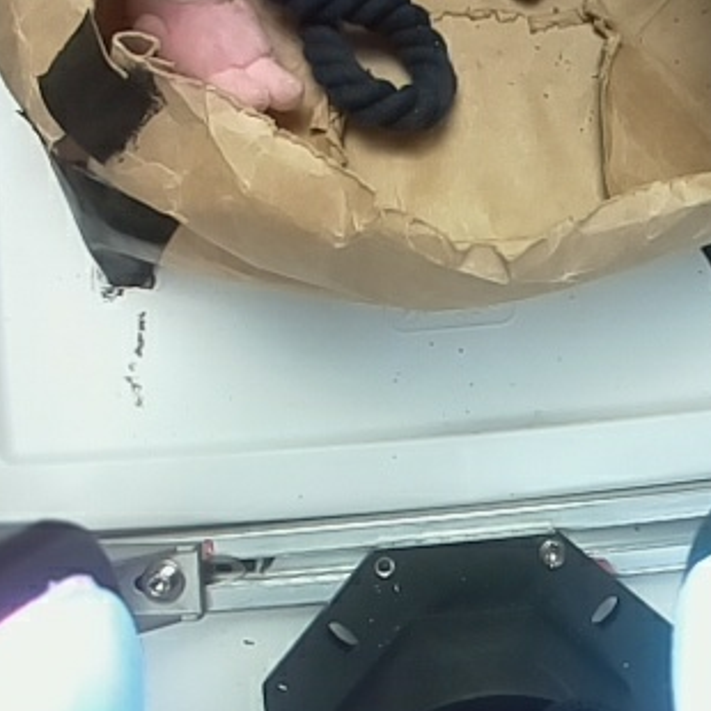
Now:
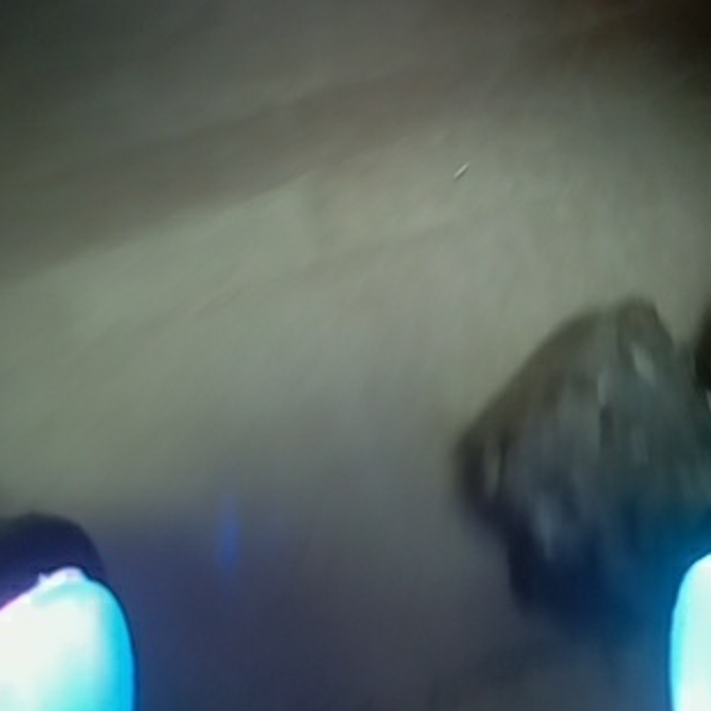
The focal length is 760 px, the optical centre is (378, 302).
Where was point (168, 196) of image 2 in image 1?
out of view
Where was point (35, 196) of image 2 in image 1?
out of view
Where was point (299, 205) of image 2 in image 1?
out of view
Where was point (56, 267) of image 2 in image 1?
out of view
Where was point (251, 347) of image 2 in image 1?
out of view
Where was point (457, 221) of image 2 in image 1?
out of view
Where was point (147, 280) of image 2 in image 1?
out of view
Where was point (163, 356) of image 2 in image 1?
out of view
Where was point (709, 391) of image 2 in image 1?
out of view
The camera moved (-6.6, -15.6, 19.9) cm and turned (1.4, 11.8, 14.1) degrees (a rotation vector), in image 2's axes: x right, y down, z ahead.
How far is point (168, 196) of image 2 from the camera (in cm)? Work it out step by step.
Same point in image 1: out of view, so can't triangulate
Depth ≈ 9.8 cm
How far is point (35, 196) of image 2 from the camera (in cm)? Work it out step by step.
Same point in image 1: out of view, so can't triangulate
Depth ≈ 9.5 cm
